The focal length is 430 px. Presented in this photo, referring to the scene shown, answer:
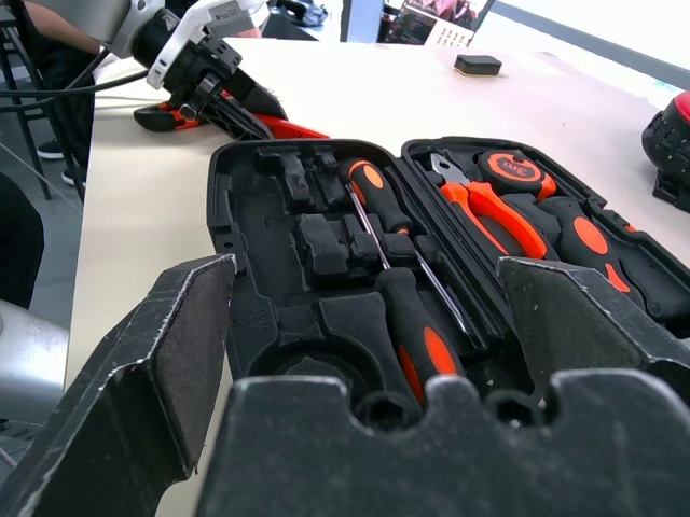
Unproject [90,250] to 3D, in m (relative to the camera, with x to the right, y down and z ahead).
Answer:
(-0.150, -0.003, 0.255)

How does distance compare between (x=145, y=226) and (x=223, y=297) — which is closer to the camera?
(x=223, y=297)

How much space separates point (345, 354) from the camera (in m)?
0.20

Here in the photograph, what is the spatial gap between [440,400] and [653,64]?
3.125ft

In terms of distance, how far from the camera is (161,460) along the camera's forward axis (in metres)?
0.06

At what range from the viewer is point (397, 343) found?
0.21m

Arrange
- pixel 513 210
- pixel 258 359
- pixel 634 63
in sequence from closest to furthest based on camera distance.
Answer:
1. pixel 258 359
2. pixel 513 210
3. pixel 634 63

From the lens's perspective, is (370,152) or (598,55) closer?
(370,152)

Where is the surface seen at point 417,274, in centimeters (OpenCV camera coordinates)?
(4.7, 1.1, 25.5)

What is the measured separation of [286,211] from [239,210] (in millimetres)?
32

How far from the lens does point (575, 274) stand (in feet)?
0.24

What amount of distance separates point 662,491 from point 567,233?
0.28 meters

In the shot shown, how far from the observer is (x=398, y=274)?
0.24 m

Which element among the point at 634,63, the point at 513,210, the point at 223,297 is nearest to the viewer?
the point at 223,297

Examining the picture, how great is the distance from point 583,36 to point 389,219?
2.667 ft

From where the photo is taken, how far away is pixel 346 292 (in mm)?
247

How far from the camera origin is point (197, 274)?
0.08 metres

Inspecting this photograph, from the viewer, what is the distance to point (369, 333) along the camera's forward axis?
20.6cm

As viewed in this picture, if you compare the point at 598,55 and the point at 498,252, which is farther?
the point at 598,55

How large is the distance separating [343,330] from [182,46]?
249 millimetres

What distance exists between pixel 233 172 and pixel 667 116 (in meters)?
0.41

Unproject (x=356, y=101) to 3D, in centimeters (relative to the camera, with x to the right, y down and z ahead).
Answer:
(2.0, -17.9, 49.6)

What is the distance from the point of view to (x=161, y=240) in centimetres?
26.9
